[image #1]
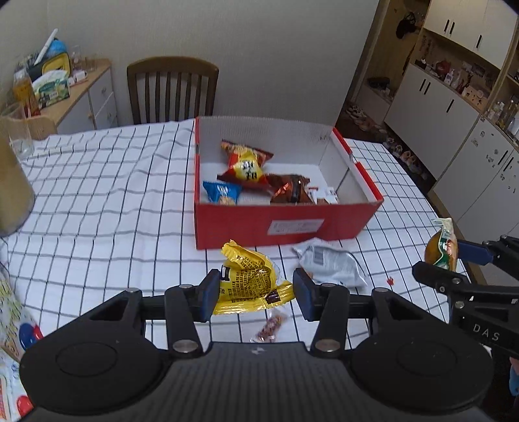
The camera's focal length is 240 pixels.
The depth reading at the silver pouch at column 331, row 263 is 34.9 cm.
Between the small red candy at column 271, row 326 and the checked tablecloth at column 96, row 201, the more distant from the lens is the checked tablecloth.
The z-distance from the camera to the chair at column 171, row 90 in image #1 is 102.2 cm.
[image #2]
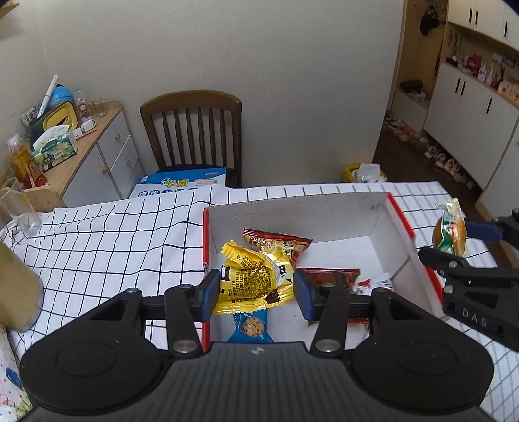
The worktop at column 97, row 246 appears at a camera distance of 39.6 cm.
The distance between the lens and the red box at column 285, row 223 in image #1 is 33.2 cm.
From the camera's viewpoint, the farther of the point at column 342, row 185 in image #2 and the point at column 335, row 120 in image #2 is the point at column 335, row 120 in image #2.
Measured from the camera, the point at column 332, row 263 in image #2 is 37.4 cm away.
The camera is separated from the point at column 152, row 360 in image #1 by 5.1 cm.
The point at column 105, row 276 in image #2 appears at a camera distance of 35.6 cm.
